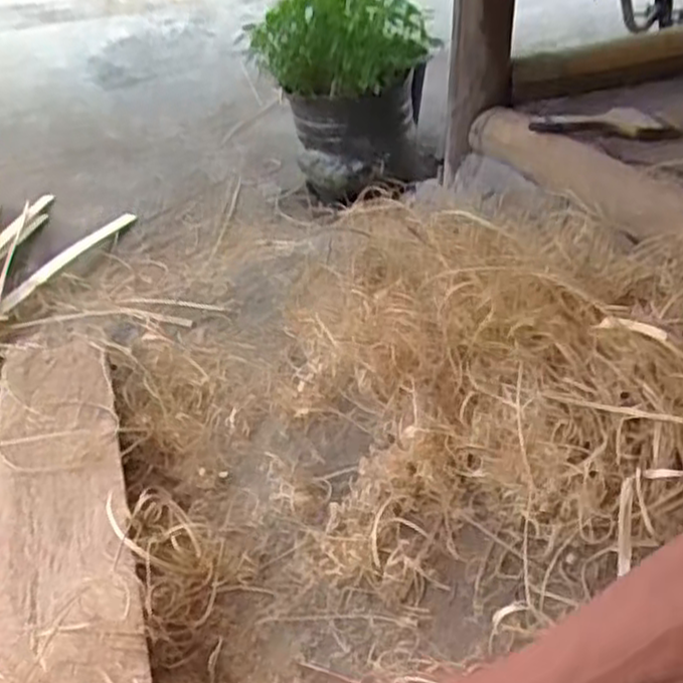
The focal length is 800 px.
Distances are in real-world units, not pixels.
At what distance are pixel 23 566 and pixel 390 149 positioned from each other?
1.027m

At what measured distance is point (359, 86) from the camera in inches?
51.90

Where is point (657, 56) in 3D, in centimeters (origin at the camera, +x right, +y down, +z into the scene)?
(52.8, -47.6, 132.7)

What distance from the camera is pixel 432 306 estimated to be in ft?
3.030

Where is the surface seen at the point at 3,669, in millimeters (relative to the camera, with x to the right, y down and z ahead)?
(-250, 243, 595)

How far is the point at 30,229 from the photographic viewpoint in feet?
4.530

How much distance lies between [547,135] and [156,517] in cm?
75.4

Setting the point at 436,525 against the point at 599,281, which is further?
the point at 599,281

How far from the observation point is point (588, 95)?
1.220 m

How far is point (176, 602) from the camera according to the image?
671mm

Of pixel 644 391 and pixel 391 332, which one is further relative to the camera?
pixel 391 332

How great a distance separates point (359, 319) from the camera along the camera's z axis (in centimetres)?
96.6

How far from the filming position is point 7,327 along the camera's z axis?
110.6 cm

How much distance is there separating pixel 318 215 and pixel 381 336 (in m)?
0.605

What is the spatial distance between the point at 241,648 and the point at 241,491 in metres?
0.196

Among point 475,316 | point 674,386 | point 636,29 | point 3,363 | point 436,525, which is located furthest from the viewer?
point 636,29

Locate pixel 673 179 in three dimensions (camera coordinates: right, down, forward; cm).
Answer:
(42.2, -20.6, 100.4)

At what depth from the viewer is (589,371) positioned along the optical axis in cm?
80.3

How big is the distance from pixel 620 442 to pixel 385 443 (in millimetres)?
251

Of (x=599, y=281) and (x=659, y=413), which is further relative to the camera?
(x=599, y=281)

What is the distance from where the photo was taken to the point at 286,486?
79.6 centimetres

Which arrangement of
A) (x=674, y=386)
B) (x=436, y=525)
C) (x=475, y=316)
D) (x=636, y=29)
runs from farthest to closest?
(x=636, y=29) → (x=475, y=316) → (x=436, y=525) → (x=674, y=386)

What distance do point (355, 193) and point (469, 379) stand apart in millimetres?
669
